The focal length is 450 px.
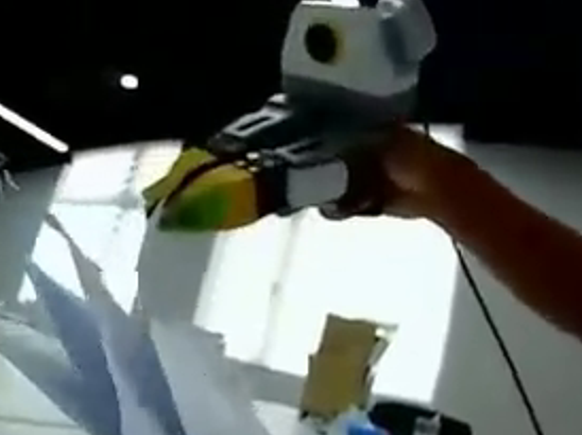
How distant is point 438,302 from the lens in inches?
98.85

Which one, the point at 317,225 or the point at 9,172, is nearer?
the point at 317,225

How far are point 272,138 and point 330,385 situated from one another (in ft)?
5.323

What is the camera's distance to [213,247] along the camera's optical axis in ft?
10.831

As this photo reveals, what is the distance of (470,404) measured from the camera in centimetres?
217.1

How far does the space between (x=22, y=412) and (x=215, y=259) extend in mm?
2843

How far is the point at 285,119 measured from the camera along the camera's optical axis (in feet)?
0.863

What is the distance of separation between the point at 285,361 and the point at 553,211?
1956 millimetres

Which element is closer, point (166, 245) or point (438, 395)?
point (438, 395)

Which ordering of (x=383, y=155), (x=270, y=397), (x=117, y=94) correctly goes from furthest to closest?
(x=117, y=94) > (x=270, y=397) > (x=383, y=155)

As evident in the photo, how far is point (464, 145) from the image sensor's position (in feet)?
9.432

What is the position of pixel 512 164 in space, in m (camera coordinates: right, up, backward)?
(1.480, 0.378, -2.681)

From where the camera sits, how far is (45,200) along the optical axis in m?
4.546

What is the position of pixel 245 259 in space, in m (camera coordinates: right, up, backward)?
(-0.323, -0.301, -3.159)

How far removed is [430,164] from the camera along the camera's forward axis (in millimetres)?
284

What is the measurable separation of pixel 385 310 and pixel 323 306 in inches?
15.75

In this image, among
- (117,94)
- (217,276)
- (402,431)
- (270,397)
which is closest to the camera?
(402,431)

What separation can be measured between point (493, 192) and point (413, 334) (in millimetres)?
2374

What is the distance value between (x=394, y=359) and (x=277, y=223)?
4.162 feet

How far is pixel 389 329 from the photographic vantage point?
73.54 inches

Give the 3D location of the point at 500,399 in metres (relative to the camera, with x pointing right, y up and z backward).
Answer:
(1.201, -0.919, -2.115)

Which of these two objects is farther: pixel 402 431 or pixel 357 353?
pixel 357 353

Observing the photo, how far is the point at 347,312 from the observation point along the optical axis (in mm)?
2704
